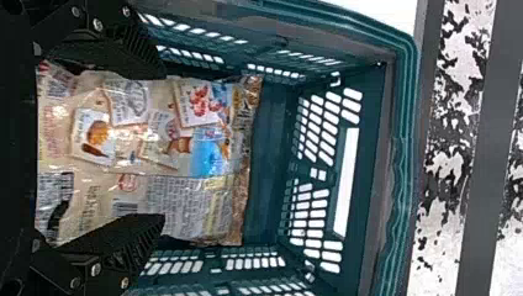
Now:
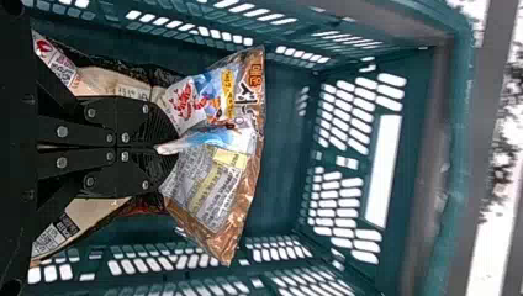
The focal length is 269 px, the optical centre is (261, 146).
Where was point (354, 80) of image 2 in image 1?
[324, 95]
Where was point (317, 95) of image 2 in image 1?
[295, 109]
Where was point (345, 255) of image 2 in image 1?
[315, 266]
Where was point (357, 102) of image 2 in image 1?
[326, 116]
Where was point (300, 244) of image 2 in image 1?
[277, 255]
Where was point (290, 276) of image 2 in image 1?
[257, 286]
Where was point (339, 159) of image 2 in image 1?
[312, 171]
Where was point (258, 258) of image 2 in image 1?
[230, 267]
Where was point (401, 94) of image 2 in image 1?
[359, 107]
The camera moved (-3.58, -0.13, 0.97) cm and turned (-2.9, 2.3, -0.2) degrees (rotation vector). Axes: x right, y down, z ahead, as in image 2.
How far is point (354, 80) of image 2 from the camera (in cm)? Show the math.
Match in image 1: (324, 95)
Lens distortion: small
Corrected for the turn = (324, 95) rotated by (2.9, -2.3, 0.2) degrees = (314, 81)
Shift in x = 314 - 354 = -40 px
Pixels from centre = 314 - 261 = 53 px
Depth = (focal length · move right - pixels from centre · move ahead) / shift = (269 · (-3.58) - 53 · 0.97) / (-40) = (-963.02 - 51.41) / (-40) = -1014.43 / (-40) = 25.4 cm
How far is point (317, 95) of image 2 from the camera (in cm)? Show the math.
Match in image 1: (295, 109)
Lens distortion: small
Corrected for the turn = (295, 109) rotated by (2.9, -2.3, 0.2) degrees = (284, 95)
Shift in x = 284 - 317 = -33 px
Pixels from centre = 284 - 261 = 23 px
Depth = (focal length · move right - pixels from centre · move ahead) / shift = (269 · (-3.58) - 23 · 0.97) / (-33) = (-963.02 - 22.31) / (-33) = -985.33 / (-33) = 29.9 cm
